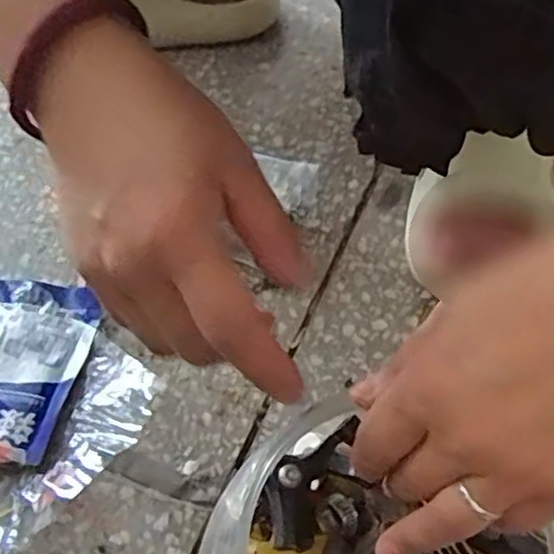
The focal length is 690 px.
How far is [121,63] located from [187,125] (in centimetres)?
3.0

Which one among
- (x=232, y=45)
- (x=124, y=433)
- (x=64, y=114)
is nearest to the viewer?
(x=64, y=114)

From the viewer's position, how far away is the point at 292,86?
1.966 feet

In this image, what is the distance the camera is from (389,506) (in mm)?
296

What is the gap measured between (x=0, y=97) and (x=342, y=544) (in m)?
0.486

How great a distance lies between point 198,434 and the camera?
0.418 meters

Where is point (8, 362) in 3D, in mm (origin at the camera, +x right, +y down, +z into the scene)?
(-167, 56, 443)

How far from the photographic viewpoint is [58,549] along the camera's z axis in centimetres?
38.1

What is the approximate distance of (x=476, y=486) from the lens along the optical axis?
22.4 centimetres

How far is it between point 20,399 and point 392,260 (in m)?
0.259

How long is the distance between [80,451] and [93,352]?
0.072 m

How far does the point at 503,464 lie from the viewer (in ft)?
0.694

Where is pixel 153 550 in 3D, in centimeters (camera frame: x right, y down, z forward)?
(-6.8, 15.3, 37.7)

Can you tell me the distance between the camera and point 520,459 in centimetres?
20.8

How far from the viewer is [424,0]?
0.343 meters

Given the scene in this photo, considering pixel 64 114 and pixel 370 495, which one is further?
pixel 370 495

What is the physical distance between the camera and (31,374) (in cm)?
43.8

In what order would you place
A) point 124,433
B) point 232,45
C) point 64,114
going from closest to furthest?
point 64,114, point 124,433, point 232,45

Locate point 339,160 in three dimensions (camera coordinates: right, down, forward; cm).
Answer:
(5.0, -8.9, 54.8)

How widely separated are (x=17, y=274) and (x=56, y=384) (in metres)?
0.104

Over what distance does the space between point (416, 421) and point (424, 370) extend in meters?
0.018

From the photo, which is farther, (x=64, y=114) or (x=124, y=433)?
(x=124, y=433)
